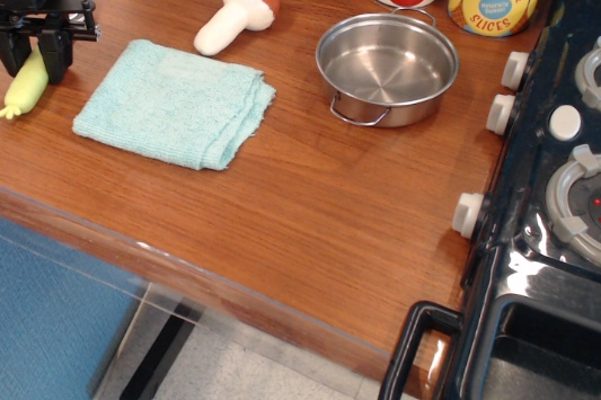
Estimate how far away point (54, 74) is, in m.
0.51
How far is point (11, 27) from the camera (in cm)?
49.6
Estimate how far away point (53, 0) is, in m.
0.48
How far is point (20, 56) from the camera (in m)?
0.52
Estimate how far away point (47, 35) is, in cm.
48.5
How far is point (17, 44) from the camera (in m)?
0.51
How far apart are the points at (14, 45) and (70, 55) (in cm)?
4.2
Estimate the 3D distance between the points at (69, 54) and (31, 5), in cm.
6.2
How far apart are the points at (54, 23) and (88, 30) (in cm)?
2.4
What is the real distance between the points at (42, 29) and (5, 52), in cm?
3.4
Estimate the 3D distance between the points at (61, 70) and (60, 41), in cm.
2.8
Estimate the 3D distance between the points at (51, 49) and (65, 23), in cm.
2.1
